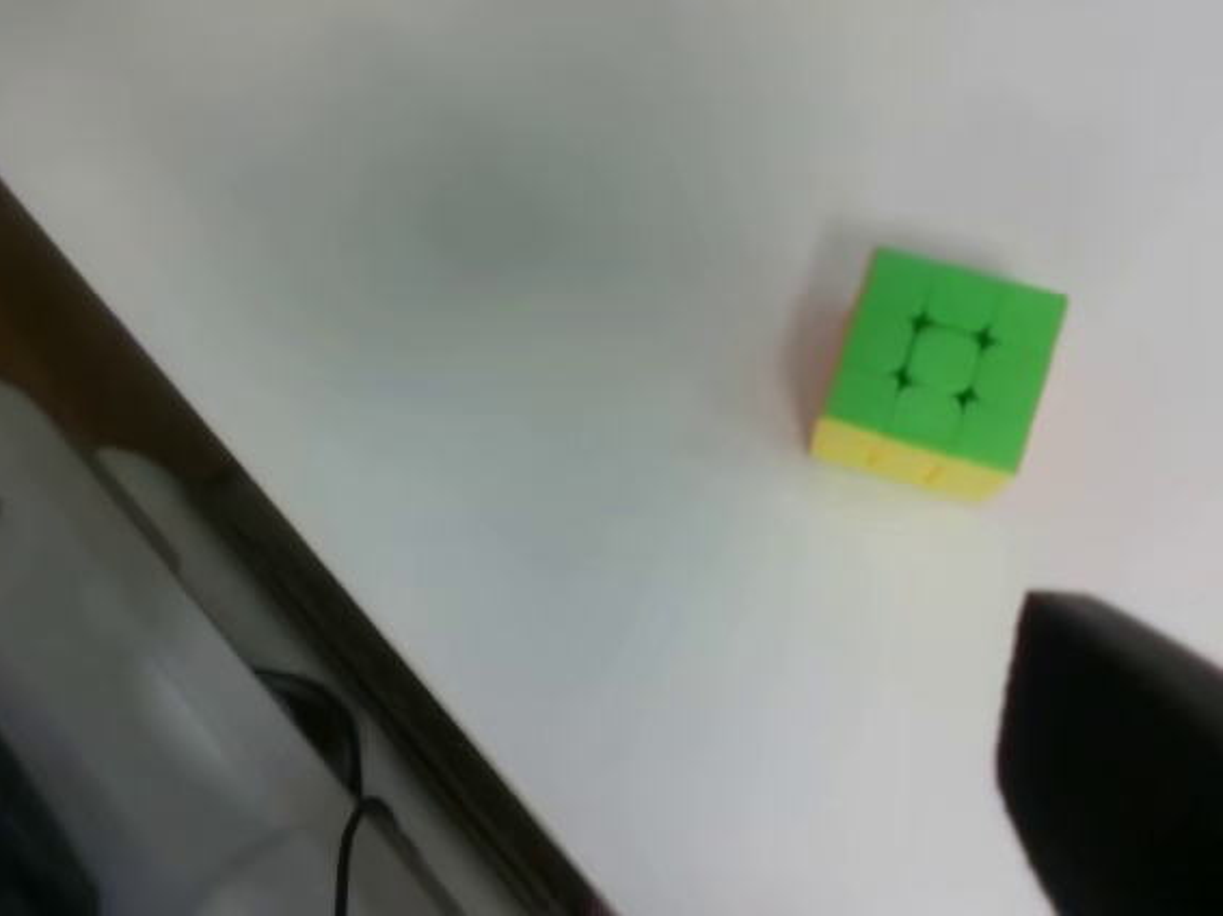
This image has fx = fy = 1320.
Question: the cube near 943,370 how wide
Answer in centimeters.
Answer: Around 5.1 cm.

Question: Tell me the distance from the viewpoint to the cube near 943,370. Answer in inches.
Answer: Around 14.1 in.

